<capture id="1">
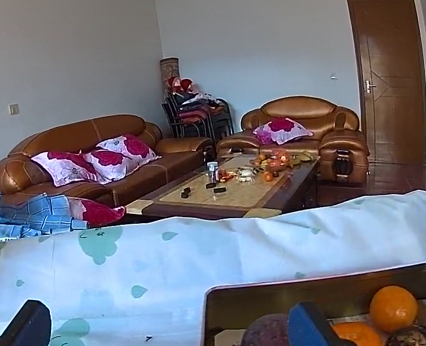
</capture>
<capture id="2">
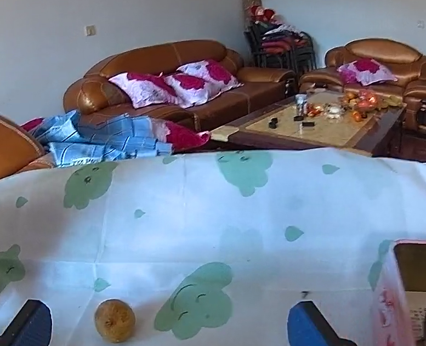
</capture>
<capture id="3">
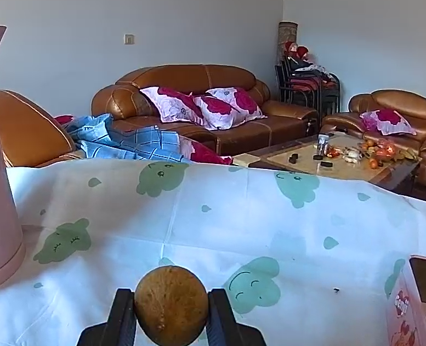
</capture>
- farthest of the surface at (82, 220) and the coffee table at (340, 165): The coffee table at (340, 165)
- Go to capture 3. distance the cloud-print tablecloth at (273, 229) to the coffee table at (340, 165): 1.6 m
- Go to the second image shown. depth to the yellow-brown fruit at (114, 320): 0.2 m
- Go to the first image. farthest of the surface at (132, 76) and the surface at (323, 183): The surface at (132, 76)
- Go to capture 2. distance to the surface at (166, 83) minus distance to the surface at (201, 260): 2.2 m
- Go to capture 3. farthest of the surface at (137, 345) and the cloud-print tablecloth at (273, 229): The cloud-print tablecloth at (273, 229)
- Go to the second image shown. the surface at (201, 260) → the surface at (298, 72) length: 3.9 m
